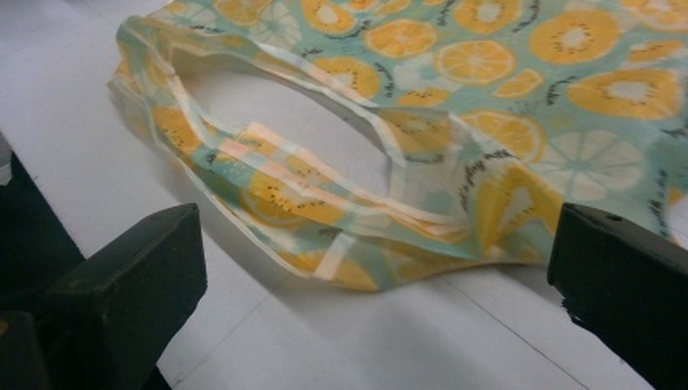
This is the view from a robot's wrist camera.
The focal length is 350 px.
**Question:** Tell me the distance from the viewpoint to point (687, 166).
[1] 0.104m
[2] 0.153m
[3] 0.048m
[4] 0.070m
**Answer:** 2

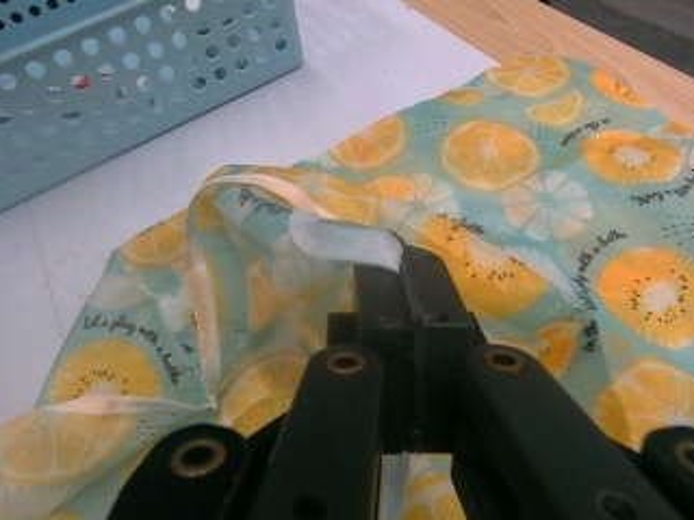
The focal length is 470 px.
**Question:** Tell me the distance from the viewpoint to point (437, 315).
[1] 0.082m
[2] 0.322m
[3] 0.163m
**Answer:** 1

